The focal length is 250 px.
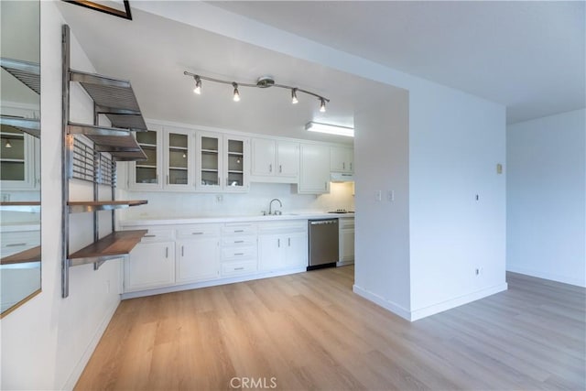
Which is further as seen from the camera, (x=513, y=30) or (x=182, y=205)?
(x=182, y=205)

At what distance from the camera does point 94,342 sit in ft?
6.25

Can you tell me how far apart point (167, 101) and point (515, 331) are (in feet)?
13.0

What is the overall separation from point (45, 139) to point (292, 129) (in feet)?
9.34

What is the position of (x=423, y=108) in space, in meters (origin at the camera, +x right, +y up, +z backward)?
(1.28, 0.85, -2.43)

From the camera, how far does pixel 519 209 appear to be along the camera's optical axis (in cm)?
381

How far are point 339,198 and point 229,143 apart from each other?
2.40 metres

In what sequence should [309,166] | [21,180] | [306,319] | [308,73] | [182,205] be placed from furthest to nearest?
[309,166], [182,205], [306,319], [308,73], [21,180]

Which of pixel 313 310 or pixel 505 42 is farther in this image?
pixel 313 310

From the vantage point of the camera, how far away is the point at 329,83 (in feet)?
7.20

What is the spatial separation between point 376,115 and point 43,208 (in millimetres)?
2753

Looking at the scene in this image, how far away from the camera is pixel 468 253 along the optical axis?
2771 millimetres

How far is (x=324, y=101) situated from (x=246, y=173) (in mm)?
1829

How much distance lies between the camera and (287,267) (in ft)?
12.4

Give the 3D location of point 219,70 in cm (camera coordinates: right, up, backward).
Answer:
(-59, 99, -199)

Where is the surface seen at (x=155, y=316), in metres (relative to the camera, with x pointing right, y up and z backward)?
(-1.36, -1.19, -2.46)

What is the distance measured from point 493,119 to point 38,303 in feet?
14.0

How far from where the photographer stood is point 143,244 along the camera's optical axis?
290 cm

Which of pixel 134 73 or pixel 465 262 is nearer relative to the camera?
pixel 134 73

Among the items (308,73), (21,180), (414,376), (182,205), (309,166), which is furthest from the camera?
(309,166)

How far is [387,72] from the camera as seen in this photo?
220 centimetres

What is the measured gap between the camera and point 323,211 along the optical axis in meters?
4.82

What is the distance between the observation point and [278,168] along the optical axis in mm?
4121
